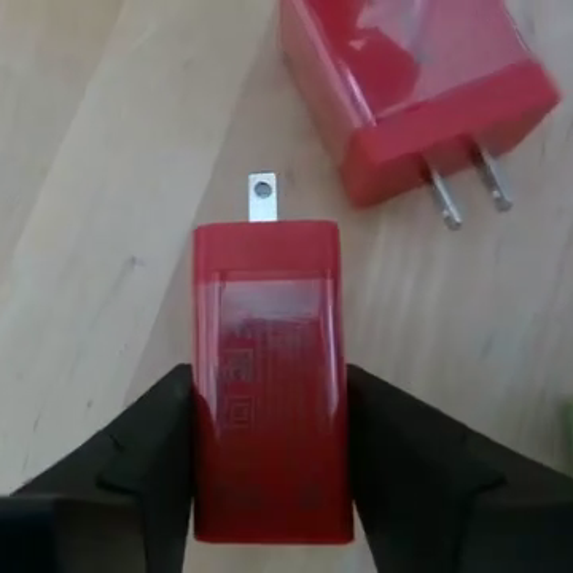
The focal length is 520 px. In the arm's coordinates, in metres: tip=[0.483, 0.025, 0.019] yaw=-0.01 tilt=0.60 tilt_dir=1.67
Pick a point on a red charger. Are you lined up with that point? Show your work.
Red charger: at (269, 374)
Going straight down, the gripper lands at: (261, 381)
Error right in the picture ≈ 0.001 m
Error up in the picture ≈ 0.000 m
Picture right, in the arm's axes = (cos(yaw), sin(yaw)) = (cos(-0.01), sin(-0.01)) = (1.000, -0.010)
Picture up, in the arm's axes = (-sin(yaw), cos(yaw)) = (0.010, 1.000)
Move = error right × picture right + error up × picture up = 0.001 × (1.000, -0.010) + 0.000 × (0.010, 1.000) = (0.001, 0.000) m
Goal = tip + move = (0.483, 0.025) + (0.001, 0.000) = (0.484, 0.025) m
Distance to move = √(0.001² + 0.000²) = 0.001 m
Lined up (within 0.02 m)? 0.001 < 0.02, so yes
